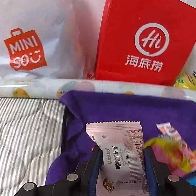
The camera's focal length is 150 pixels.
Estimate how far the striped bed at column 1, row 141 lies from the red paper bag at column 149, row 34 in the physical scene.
roughly 37.6 cm
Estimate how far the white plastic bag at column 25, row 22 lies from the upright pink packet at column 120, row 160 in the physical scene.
roughly 27.6 cm
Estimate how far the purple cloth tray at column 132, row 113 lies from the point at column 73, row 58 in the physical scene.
roughly 18.2 cm
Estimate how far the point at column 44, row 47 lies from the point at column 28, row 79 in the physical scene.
roughly 8.2 cm
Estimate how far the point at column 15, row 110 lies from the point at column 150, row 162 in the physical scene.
roughly 29.8 cm
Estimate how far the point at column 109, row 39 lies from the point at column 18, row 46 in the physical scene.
roughly 19.8 cm
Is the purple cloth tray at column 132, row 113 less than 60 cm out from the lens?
yes
